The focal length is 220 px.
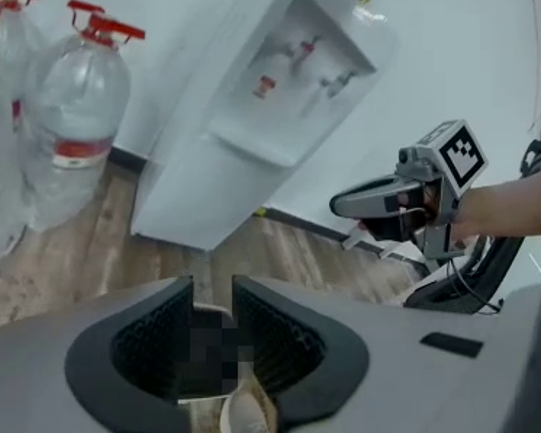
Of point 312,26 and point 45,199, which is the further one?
point 45,199

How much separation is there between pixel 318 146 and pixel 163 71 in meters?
0.47

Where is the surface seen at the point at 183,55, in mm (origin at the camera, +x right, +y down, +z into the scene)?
(-219, -434, 456)

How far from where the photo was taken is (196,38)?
1.422 ft

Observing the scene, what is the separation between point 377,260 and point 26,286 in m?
2.17

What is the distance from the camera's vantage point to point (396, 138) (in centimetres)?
97.3

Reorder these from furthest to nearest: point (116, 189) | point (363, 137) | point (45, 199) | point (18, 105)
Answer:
point (363, 137), point (116, 189), point (45, 199), point (18, 105)

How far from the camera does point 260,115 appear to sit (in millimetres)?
431

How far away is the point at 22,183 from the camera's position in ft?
1.04

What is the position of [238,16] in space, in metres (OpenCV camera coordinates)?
(-0.043, -0.420, 0.344)

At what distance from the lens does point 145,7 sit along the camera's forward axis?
0.33m

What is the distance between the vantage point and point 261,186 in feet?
1.85

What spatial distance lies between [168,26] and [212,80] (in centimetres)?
26.2

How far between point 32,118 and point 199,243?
1.951ft

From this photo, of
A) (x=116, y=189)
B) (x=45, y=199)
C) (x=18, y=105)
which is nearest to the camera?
(x=18, y=105)

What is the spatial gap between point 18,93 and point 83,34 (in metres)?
0.21

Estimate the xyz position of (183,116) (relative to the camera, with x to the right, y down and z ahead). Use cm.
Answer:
(-19.6, -22.9, 44.2)

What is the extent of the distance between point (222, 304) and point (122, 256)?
34.9cm

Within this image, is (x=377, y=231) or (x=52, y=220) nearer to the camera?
(x=377, y=231)

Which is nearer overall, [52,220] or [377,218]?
[377,218]

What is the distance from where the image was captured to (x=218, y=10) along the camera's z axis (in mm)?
396

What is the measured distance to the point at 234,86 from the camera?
354 millimetres

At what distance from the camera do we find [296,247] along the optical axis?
1.19m
